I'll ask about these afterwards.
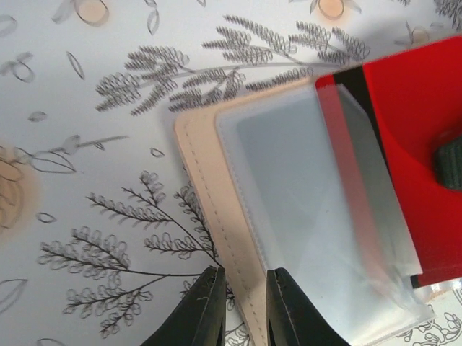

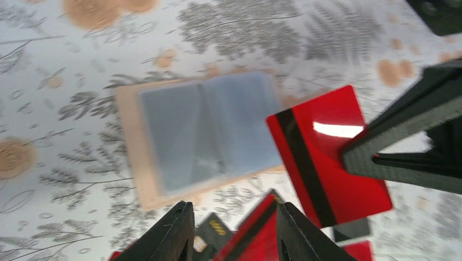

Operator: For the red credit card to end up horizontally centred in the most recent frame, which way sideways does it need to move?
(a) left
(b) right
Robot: a
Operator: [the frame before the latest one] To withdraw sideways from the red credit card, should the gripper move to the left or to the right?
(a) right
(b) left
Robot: b
